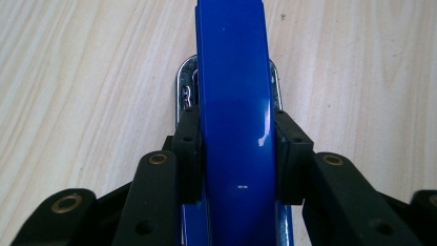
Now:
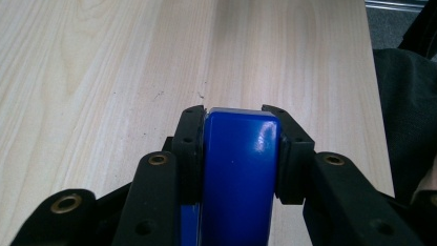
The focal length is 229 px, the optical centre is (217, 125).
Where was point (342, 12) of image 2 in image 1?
out of view
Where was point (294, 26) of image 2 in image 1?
out of view
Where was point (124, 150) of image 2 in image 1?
[189, 39]
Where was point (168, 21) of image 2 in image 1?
out of view
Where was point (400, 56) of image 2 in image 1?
out of view
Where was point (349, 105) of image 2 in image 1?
out of view
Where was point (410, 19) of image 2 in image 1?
out of view
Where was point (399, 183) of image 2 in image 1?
out of view
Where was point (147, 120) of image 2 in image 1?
hidden
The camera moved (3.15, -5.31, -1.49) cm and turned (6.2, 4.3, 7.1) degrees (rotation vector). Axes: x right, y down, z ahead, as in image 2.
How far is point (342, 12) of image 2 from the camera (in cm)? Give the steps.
Match in image 1: out of view, so can't triangulate
Depth ≈ 20.7 cm
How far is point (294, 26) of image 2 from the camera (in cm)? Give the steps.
Match in image 1: out of view, so can't triangulate
Depth ≈ 20.0 cm
